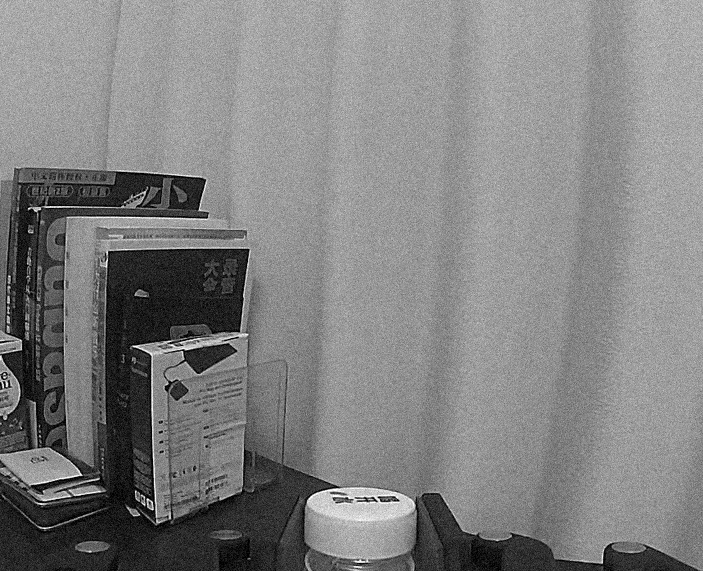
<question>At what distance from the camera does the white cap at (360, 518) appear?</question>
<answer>about 0.122 meters</answer>
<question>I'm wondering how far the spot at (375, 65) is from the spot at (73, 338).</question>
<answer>about 0.377 meters</answer>
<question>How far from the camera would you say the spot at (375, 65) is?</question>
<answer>about 0.564 meters</answer>
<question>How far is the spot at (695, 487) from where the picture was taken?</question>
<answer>about 0.420 meters</answer>
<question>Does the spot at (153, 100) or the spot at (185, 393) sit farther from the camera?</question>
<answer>the spot at (153, 100)</answer>
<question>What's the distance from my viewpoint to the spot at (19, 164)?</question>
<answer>about 0.750 meters</answer>
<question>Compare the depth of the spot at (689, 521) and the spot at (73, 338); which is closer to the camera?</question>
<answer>the spot at (689, 521)</answer>
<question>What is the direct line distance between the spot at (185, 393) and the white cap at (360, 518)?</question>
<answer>about 0.371 meters</answer>
